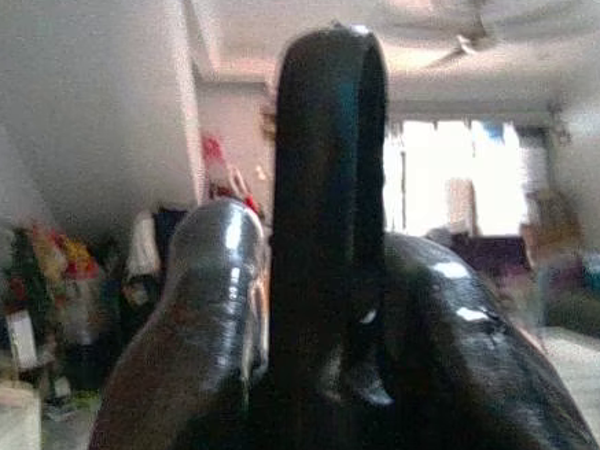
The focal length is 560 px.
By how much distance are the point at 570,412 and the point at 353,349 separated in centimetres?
2.5

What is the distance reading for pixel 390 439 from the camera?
0.068m

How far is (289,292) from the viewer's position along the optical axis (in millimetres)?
71

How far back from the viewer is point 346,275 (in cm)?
7.2

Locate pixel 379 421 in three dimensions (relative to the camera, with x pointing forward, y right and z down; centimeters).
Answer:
(6.8, 0.9, 2.4)

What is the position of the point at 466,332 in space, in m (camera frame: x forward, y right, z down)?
(0.064, 0.019, 0.012)

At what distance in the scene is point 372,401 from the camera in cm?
6.8

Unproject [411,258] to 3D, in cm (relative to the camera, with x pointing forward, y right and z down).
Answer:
(7.8, 1.5, 0.5)

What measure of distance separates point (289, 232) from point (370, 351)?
1.9 cm

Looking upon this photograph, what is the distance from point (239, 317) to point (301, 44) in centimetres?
3.8

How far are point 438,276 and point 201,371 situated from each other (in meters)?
0.034

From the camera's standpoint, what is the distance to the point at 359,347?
0.072 metres

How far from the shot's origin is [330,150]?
7.2cm

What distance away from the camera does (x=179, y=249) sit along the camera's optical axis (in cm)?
8.6

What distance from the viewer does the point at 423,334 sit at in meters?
0.067

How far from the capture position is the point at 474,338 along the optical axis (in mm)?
64
